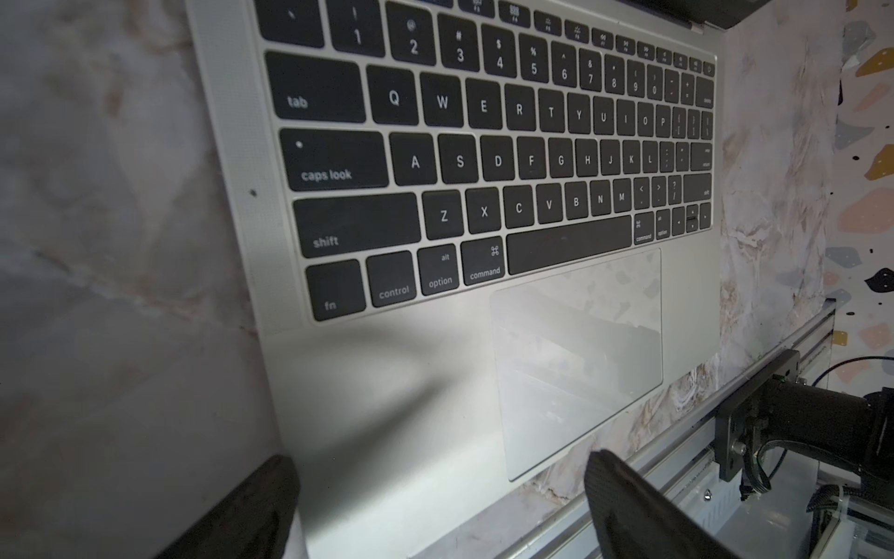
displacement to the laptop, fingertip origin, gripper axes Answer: Right by 1.1 cm, then up by 7.6 cm, then forward by 6.6 cm
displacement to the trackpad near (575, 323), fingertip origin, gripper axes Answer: Right by 7.0 cm, then up by 0.0 cm, then forward by 7.6 cm
